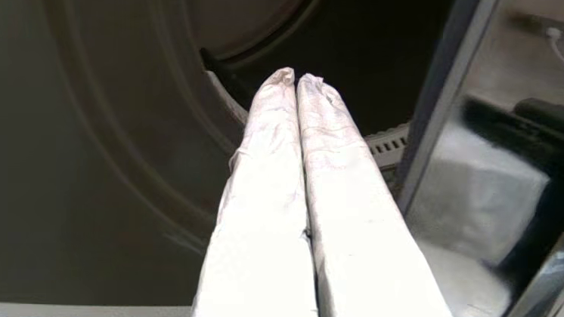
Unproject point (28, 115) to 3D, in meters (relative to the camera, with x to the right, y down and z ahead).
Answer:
(-0.140, -0.023, 0.269)

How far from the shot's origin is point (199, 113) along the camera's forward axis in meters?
0.34

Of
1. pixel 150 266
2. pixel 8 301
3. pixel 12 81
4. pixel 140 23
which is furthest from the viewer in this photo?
pixel 150 266

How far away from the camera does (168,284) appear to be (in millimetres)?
373

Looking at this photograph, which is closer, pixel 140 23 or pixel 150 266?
pixel 140 23

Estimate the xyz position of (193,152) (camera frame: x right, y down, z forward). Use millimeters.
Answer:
(-62, -5, 349)

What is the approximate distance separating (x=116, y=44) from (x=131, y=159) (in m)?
0.07

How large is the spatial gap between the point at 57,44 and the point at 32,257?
0.451ft

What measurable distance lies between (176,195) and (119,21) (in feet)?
0.41

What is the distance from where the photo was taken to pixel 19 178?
28.3cm

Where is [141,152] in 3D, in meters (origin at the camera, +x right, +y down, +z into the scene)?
(-0.091, -0.004, 0.321)

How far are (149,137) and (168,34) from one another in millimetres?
68

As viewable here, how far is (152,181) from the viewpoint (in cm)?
33.3

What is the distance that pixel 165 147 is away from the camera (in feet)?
1.09

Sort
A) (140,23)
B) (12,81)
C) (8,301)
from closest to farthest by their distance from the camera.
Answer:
(12,81)
(140,23)
(8,301)

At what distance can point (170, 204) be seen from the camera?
1.140ft

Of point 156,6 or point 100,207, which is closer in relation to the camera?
point 156,6

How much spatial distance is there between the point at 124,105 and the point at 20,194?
80 mm

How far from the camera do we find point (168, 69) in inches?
12.35

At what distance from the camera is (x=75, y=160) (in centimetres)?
29.5

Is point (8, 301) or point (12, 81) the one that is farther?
point (8, 301)

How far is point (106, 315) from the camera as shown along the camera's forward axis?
35.9 centimetres
